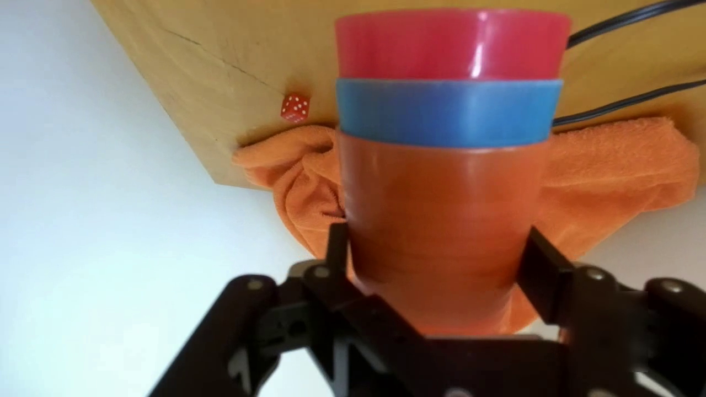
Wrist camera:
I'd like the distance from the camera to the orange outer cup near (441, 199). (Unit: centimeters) 11.5
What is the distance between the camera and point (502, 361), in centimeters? 8.8
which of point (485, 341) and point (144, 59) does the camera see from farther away point (144, 59)
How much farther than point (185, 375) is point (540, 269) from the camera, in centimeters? 5.8
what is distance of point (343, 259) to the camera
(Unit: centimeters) 12.9
